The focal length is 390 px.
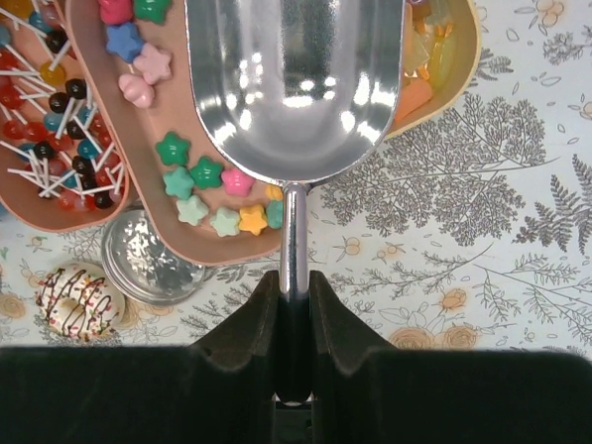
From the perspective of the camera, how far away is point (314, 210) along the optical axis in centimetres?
29.4

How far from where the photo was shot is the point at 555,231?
11.01 inches

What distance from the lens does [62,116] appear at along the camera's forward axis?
27.4 cm

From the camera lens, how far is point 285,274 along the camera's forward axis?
116mm

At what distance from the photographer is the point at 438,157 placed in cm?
27.0

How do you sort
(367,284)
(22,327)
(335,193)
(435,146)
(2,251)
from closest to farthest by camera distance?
(435,146) → (335,193) → (367,284) → (2,251) → (22,327)

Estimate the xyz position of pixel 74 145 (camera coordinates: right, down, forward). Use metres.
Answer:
(-0.162, -0.056, 0.287)

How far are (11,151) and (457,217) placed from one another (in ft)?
1.07

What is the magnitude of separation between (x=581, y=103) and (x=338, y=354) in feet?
0.88

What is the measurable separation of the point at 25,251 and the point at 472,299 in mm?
378

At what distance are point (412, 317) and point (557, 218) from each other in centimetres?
13.1

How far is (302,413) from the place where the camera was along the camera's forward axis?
0.37 metres

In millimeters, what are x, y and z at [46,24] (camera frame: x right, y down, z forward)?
(-158, -125, 248)

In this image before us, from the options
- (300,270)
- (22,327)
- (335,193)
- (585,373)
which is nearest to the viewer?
(585,373)

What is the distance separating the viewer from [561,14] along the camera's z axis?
23.1 cm

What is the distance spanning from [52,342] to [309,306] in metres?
0.37

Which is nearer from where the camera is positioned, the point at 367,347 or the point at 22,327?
the point at 367,347

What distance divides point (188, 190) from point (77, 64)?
110mm

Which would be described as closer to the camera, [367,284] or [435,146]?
[435,146]

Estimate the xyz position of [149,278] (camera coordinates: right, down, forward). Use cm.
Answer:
(-12.5, 4.9, 33.2)

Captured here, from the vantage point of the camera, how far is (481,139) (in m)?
0.26

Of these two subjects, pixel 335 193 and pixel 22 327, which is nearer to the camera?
pixel 335 193

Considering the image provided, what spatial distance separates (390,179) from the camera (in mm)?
279
